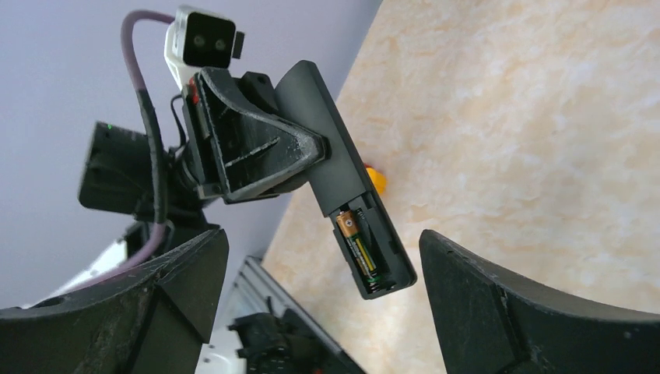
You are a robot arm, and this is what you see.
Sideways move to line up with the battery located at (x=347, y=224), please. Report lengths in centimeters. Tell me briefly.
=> Just about 1.4 centimetres to the right.
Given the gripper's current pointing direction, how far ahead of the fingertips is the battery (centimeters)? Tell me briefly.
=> That'd be 2.8 centimetres.
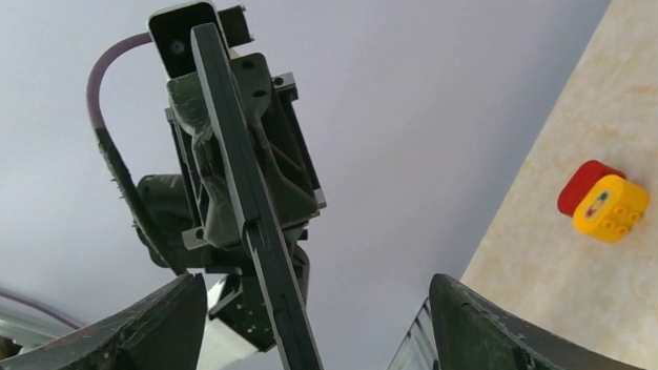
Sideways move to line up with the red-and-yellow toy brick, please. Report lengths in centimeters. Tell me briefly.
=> Just about 26.8 centimetres to the right.
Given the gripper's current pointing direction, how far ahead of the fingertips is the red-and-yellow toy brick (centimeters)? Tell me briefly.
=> That'd be 19.7 centimetres.
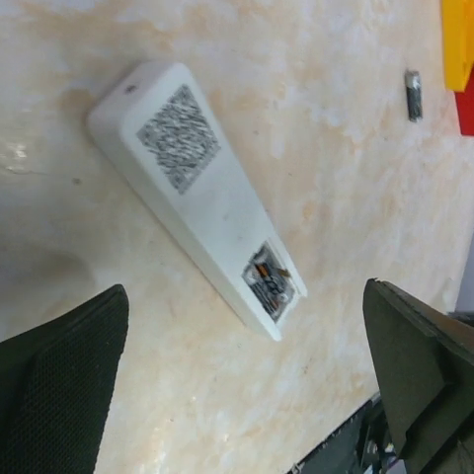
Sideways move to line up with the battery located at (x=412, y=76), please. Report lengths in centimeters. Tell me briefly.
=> Just about 12.2 centimetres to the right.
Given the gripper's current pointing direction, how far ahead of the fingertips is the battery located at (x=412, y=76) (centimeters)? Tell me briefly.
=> That'd be 22.0 centimetres.
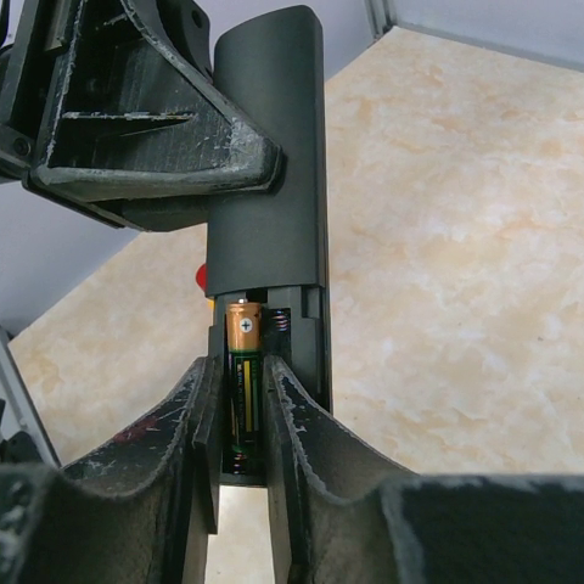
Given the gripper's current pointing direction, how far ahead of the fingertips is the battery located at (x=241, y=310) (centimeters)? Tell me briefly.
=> That'd be 1.2 centimetres.
